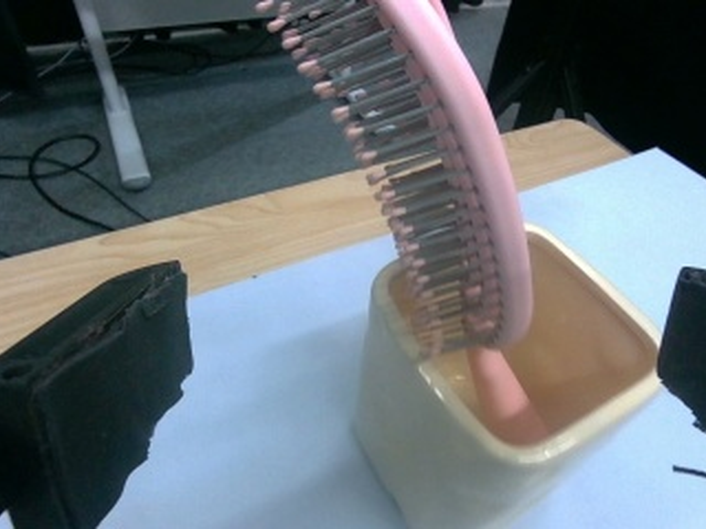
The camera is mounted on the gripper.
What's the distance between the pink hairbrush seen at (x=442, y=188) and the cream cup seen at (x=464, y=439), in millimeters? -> 74 millimeters.
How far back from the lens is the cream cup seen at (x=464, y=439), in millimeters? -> 133 millimeters.
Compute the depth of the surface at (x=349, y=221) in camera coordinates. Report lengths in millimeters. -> 374 millimeters.
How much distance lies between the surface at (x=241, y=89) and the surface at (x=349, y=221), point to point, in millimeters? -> 1455 millimeters.
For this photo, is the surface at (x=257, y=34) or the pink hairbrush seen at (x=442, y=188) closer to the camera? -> The pink hairbrush seen at (x=442, y=188).
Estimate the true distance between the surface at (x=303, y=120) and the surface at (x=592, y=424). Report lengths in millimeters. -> 1530 millimeters.
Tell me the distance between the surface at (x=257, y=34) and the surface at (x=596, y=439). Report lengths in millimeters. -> 2073 millimeters.
